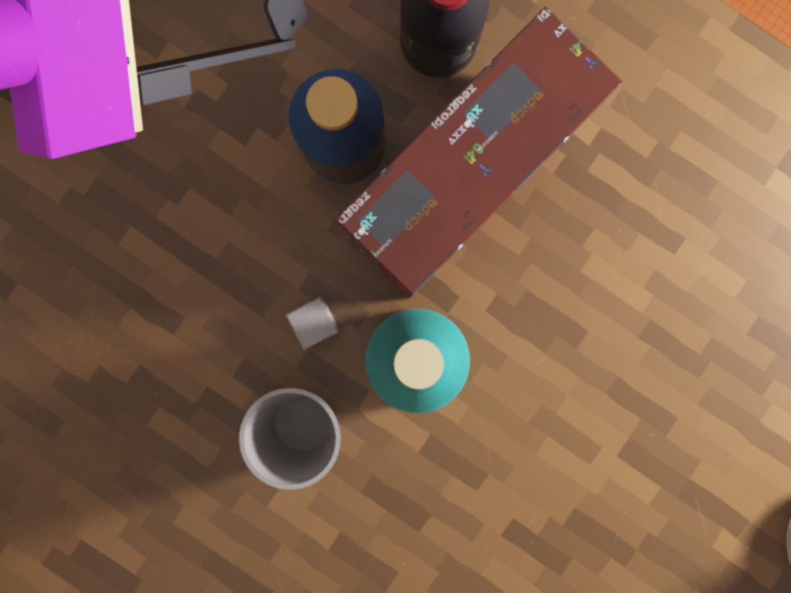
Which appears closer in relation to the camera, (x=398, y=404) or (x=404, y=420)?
(x=398, y=404)

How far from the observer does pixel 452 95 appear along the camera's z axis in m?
0.877

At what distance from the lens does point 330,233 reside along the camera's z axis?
34.50 inches

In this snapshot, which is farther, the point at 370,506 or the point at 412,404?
the point at 370,506

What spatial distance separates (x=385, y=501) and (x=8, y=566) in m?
0.282

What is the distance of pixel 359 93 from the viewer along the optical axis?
73.3 centimetres

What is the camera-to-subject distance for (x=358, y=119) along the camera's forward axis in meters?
0.728

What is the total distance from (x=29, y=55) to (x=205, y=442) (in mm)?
403

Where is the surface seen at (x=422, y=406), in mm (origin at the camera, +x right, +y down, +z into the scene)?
(17, 71, 764)

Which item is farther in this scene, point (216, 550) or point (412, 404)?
point (216, 550)

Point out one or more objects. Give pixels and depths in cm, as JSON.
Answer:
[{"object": "box", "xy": [477, 152], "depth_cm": 65.8}, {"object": "bottle", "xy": [338, 125], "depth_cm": 70.3}]

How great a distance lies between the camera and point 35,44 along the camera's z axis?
0.536 metres

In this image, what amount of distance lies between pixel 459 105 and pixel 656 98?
273 mm

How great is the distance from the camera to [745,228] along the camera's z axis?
0.876 metres

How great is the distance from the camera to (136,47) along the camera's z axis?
2.880ft

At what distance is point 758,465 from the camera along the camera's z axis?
874 mm

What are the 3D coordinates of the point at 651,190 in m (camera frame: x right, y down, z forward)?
(0.189, -0.079, 0.877)

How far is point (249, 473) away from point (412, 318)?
0.201 meters
